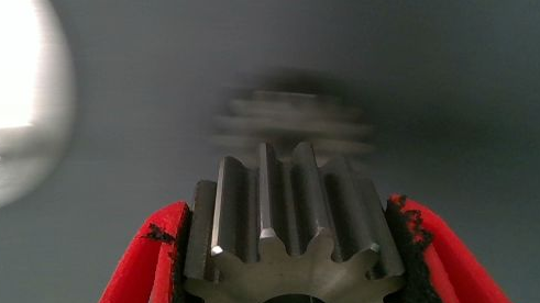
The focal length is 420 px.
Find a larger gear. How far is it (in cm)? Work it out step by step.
Pixel: (293, 268)
Edges: (187, 255), (398, 255)
Apparent span = 398 − 187 = 211 px
Actual span ≈ 4.0 cm
Distance = focal length × actual span ÷ apparent span = 420 × 4.0 ÷ 211 = 8.0 cm
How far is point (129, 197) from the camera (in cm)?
18.5
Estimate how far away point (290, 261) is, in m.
0.075
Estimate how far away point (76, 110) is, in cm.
16.5
